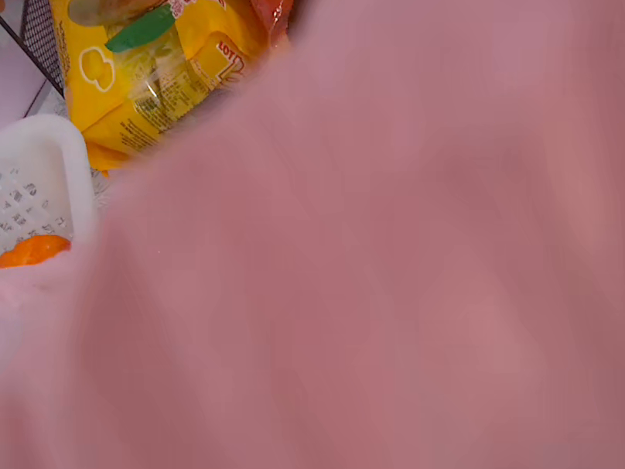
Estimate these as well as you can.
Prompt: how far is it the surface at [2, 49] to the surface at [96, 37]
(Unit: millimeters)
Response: 184

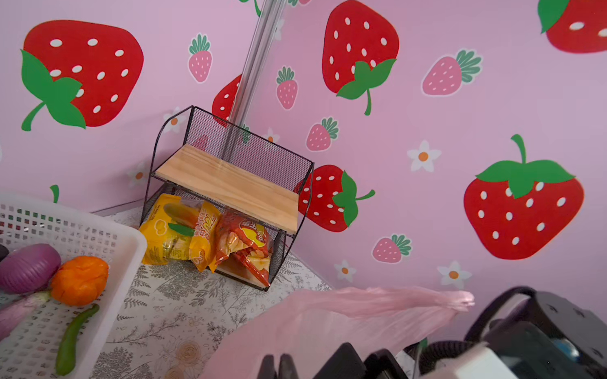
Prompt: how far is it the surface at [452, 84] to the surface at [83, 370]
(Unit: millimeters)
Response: 705

